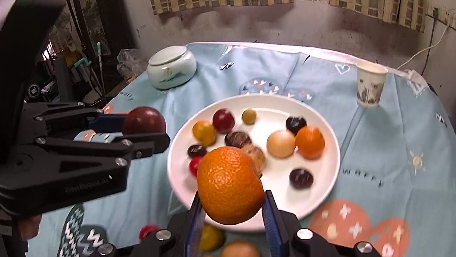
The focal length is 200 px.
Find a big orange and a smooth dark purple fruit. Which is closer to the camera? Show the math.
Big orange: pixel (229, 185), depth ≈ 10.0 cm
Smooth dark purple fruit: pixel (300, 179), depth ≈ 25.0 cm
Comparison: 10.0 < 25.0
Closer to the camera: big orange
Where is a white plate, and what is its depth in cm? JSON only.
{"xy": [273, 108], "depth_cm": 36.2}
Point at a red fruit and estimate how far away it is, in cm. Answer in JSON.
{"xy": [143, 119], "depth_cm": 15.5}
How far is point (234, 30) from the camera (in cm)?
106.3
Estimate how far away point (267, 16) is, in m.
0.925
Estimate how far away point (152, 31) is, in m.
1.285
